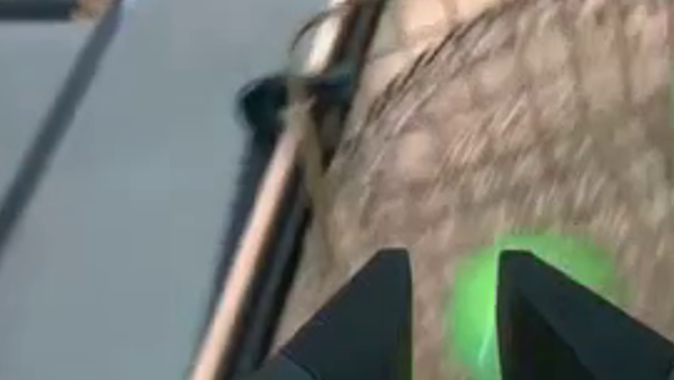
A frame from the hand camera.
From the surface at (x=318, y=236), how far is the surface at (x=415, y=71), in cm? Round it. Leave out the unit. 13
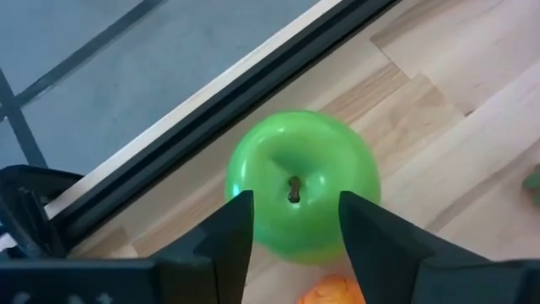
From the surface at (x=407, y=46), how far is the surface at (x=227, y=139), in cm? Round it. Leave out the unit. 15
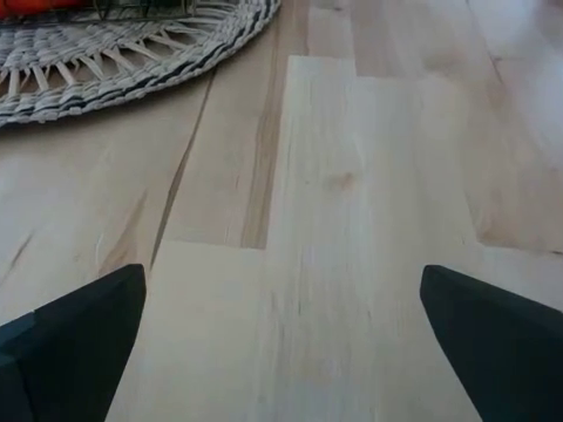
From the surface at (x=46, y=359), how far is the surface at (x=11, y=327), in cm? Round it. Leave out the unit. 1
